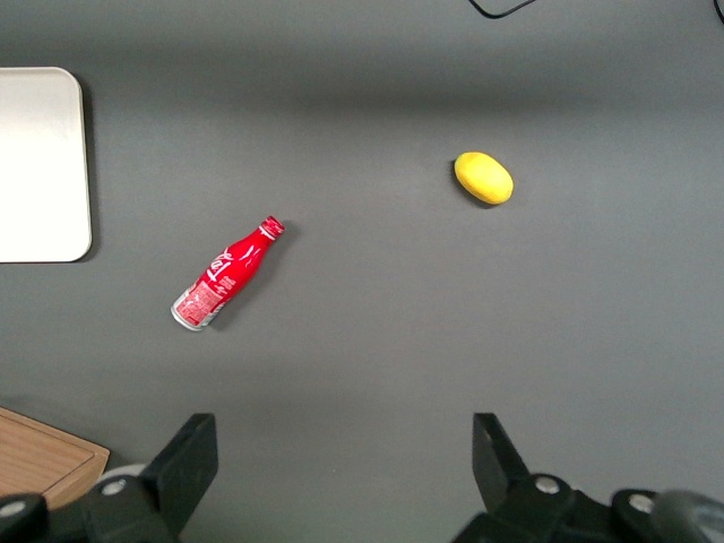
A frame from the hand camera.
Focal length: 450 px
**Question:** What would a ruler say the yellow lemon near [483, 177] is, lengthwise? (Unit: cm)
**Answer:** 7.8

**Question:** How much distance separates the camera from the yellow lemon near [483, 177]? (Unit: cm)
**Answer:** 54.2

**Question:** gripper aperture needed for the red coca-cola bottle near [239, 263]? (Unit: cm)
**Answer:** 4.8

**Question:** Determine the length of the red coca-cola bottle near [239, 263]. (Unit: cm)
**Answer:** 18.0

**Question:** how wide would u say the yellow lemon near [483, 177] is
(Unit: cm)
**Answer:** 4.9

